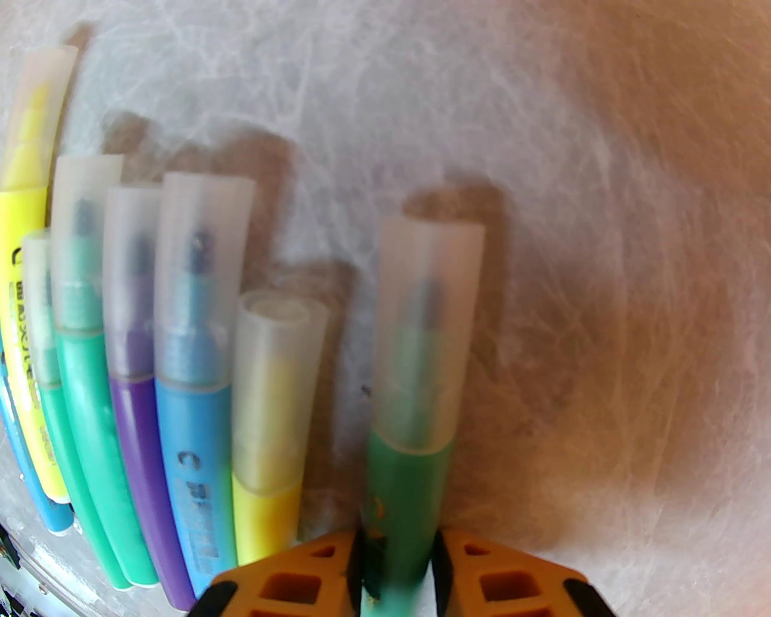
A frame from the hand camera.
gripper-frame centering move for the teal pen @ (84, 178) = 6.3 cm left, 8.5 cm up
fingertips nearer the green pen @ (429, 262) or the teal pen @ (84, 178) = The green pen
